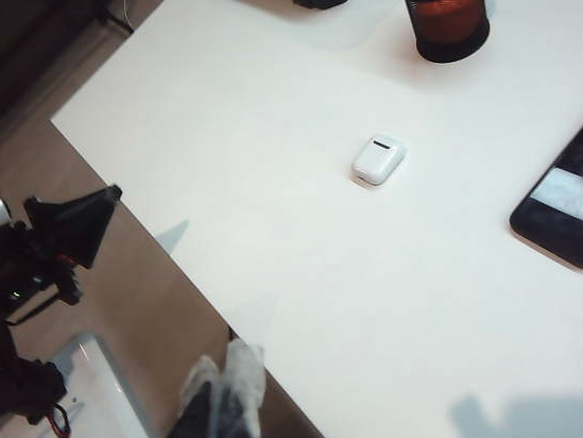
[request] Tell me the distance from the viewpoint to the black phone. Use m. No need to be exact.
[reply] Looks like 0.42 m.
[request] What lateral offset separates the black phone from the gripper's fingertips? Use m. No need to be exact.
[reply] About 0.26 m to the right, I think.
